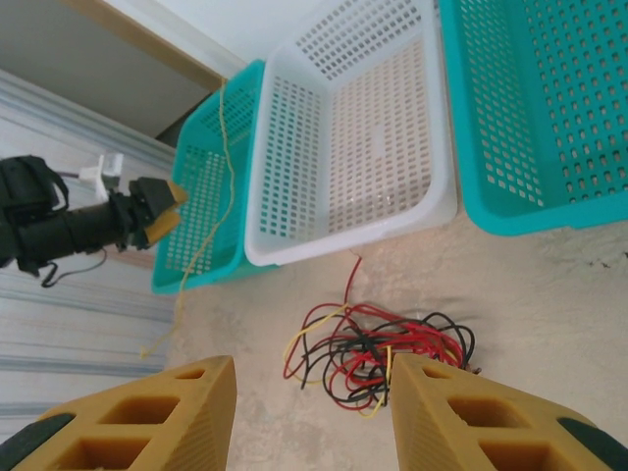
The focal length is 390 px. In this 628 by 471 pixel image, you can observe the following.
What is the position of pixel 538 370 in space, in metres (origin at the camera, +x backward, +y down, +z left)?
(-0.310, 0.111, -0.183)

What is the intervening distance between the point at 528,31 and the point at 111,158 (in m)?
0.529

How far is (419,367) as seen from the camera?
0.272ft

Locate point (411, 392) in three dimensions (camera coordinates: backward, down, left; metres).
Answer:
(-0.077, 0.032, -0.020)

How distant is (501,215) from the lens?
0.265 metres

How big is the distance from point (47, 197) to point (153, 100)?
298.9cm

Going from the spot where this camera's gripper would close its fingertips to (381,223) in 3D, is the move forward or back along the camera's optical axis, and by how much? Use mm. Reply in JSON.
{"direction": "forward", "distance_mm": 238}

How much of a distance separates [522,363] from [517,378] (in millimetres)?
13

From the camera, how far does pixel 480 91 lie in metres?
0.326

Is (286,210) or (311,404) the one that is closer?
(311,404)

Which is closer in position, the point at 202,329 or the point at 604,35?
the point at 604,35

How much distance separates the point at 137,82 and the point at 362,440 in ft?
10.352

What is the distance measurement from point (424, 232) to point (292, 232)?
0.170 meters

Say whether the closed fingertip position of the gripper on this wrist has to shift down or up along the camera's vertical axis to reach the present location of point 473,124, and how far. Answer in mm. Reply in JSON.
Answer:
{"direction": "up", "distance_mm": 119}

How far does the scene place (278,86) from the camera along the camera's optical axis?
567 mm

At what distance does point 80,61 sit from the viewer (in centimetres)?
269.4

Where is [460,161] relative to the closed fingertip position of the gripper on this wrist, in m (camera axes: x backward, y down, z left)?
(-0.200, -0.089, -0.113)

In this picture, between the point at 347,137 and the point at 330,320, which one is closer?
the point at 330,320

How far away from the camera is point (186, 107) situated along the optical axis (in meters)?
3.172

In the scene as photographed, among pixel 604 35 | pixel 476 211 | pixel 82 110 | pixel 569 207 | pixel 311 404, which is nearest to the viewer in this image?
pixel 569 207

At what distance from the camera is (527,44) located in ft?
1.287

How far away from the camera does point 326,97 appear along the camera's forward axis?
0.606m

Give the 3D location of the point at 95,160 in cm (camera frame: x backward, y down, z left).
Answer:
(-80.0, -15.2, 45.0)

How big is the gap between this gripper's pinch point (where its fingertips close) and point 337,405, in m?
0.383

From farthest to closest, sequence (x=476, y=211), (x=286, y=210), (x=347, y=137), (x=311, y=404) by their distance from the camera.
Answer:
(x=347, y=137)
(x=286, y=210)
(x=311, y=404)
(x=476, y=211)

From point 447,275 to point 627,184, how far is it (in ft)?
0.533

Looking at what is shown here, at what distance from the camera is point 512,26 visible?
0.406 meters
